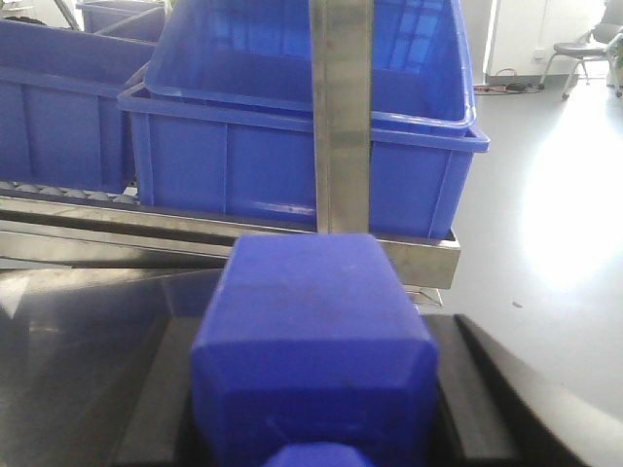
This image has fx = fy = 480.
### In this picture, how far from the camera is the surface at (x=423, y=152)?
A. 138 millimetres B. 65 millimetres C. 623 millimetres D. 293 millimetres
C

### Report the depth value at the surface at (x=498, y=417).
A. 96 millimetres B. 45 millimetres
A

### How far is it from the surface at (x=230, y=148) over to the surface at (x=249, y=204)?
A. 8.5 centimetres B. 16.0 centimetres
A

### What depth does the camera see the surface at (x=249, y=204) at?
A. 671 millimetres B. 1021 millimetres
A

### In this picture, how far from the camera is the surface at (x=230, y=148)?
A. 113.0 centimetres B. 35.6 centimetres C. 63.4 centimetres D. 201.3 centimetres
C

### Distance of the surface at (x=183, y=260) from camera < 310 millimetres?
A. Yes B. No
B

